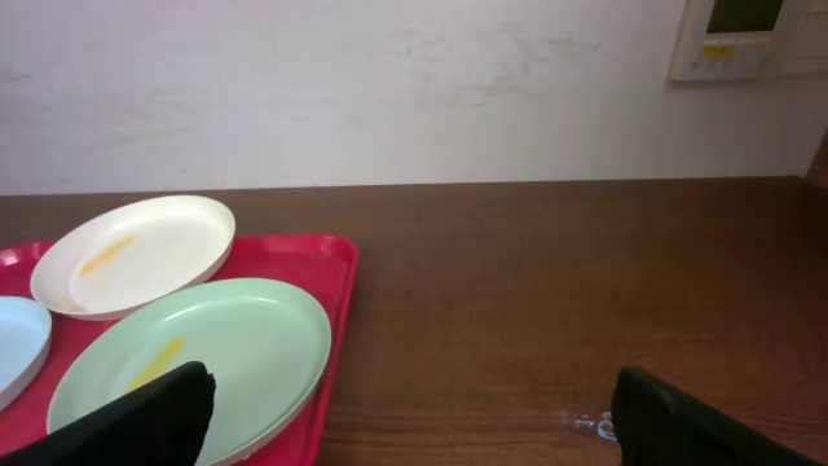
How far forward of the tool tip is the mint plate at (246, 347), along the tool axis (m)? 0.195 m
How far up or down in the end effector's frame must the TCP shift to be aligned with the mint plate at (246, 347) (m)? 0.154 m down
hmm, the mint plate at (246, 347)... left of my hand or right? left
